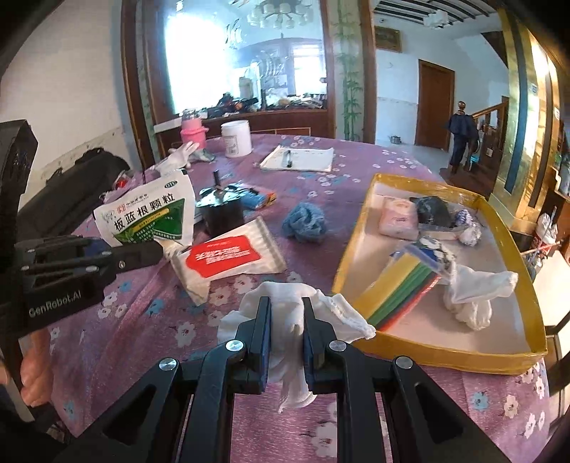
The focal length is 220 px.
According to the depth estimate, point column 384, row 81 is 308.5 cm from the camera.
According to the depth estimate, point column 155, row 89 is 112.0 cm from the camera.
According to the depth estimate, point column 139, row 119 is 127.6 cm from the camera.
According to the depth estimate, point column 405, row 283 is 16.7 cm from the camera.
